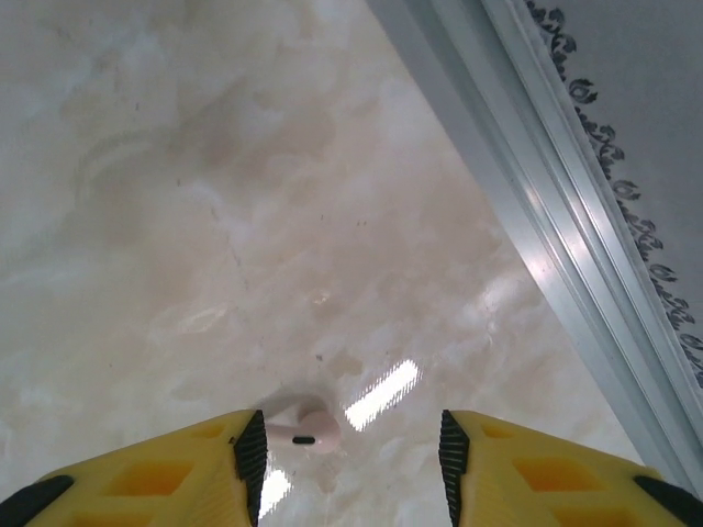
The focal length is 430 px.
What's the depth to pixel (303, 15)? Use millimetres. Roughly 129 mm from the viewpoint.
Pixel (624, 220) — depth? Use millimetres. Around 231 mm.
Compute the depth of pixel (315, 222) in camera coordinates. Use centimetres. Roughly 14.5 cm.
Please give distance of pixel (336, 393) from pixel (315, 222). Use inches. Somewhere around 2.6 in.
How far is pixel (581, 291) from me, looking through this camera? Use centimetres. Close to 20.8 cm.
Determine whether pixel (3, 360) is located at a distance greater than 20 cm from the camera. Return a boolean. false
